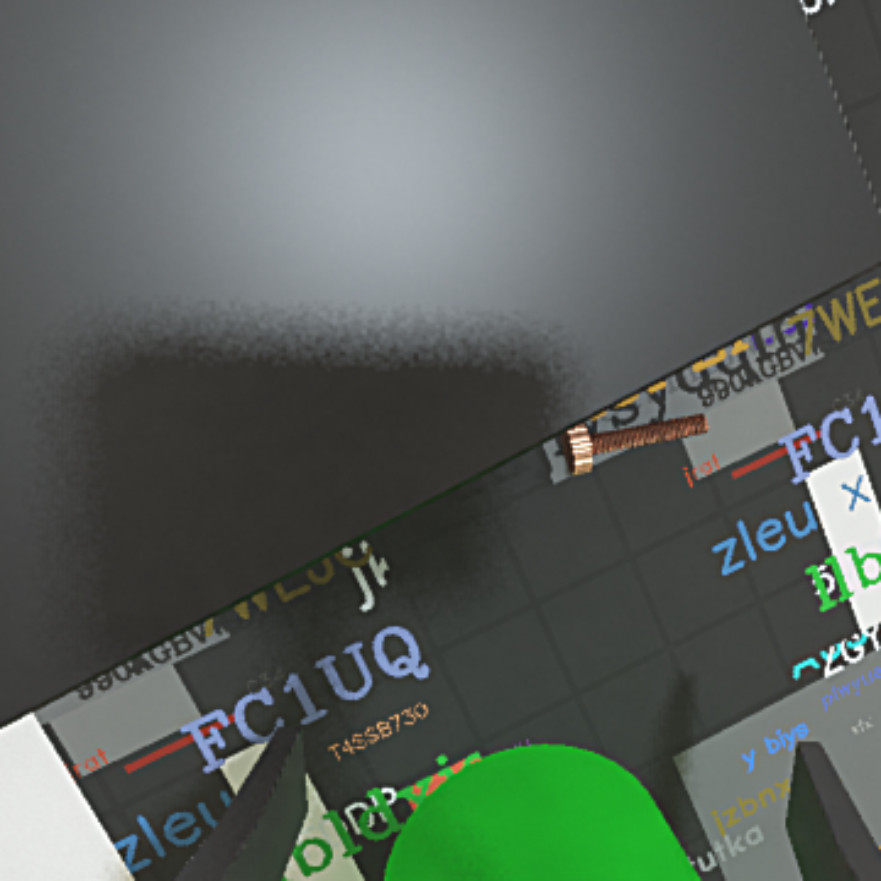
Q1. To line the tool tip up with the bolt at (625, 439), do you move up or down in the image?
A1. Up.

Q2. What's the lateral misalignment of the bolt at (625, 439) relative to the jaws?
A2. Right by 0.016 metres.

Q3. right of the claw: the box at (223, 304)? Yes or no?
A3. No.

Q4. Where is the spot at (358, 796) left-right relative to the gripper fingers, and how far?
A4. Left by 0.045 metres.

